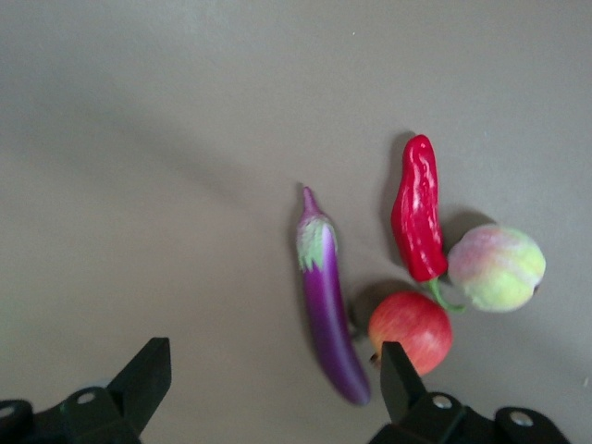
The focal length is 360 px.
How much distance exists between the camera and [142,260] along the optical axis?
37.6 centimetres

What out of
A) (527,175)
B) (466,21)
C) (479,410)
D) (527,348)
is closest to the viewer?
(466,21)

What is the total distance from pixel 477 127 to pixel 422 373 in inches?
9.20

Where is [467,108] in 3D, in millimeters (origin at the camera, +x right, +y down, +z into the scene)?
(153, -106, 323)

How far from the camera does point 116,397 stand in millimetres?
113

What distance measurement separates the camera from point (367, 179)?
345 mm

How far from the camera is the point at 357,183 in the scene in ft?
1.14

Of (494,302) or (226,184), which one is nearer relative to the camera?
(494,302)

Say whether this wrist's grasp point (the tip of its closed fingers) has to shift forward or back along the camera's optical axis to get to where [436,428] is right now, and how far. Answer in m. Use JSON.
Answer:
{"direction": "back", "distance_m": 0.072}

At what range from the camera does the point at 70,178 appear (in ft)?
1.16

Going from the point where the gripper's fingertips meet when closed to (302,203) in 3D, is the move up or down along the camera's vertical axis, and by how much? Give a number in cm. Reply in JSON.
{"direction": "up", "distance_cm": 8.5}

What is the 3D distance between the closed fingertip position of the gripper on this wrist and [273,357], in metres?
0.26

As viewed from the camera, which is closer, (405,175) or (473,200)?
(405,175)

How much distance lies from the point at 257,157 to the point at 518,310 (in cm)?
31.7

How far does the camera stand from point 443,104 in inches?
12.71

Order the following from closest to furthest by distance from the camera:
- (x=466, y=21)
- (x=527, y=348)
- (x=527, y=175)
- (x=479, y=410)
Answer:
(x=466, y=21), (x=527, y=175), (x=527, y=348), (x=479, y=410)

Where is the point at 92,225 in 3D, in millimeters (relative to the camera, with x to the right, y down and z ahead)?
(-213, -1, 366)

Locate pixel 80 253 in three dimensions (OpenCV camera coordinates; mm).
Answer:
(-230, 30, 376)

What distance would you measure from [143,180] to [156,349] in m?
0.25

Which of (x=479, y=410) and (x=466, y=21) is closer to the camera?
(x=466, y=21)

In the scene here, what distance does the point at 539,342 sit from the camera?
39.1 cm

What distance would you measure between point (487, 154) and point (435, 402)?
0.963ft

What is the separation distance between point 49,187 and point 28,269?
0.10m

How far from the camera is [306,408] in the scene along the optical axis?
42.7 centimetres

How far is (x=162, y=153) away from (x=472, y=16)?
0.30 meters

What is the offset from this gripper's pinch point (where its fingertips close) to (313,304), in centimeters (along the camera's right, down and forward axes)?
(2.4, 1.5, 18.8)

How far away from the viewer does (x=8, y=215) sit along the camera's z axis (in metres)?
0.37
